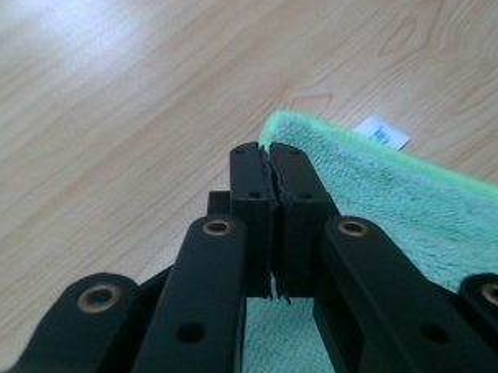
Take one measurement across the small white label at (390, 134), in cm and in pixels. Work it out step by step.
Actual size ≈ 2.2 cm
Opposite edges: (364, 123), (407, 142)
Size in pixels = √((407 − 364)² + (142 − 123)²) = 47 px
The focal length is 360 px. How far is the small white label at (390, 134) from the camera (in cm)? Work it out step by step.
Distance from the camera = focal length × actual size / size in pixels = 360 × 2.2 / 47 = 16.9 cm
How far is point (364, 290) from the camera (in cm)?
6.1
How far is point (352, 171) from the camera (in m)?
0.157
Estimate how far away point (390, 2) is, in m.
0.205
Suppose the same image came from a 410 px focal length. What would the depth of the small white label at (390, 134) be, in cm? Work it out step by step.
Distance from the camera = focal length × actual size / size in pixels = 410 × 2.2 / 47 = 19.2 cm
